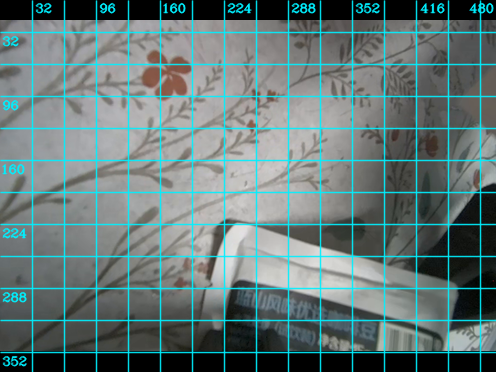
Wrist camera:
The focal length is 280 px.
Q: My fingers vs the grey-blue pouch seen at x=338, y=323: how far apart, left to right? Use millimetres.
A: Right: 33 millimeters
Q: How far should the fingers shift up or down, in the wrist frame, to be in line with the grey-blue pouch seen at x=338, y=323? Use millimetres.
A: Up: 7 millimeters
